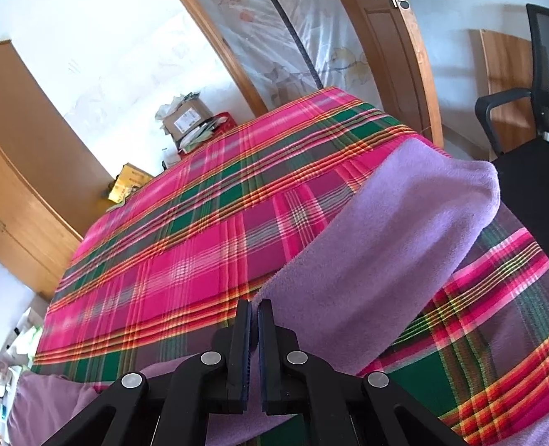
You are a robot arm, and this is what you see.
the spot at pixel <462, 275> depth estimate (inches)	5.3
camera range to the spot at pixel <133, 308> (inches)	10.3
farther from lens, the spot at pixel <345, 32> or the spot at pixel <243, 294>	spot at pixel <345, 32>
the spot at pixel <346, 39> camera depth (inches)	51.7
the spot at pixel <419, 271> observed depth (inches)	5.3
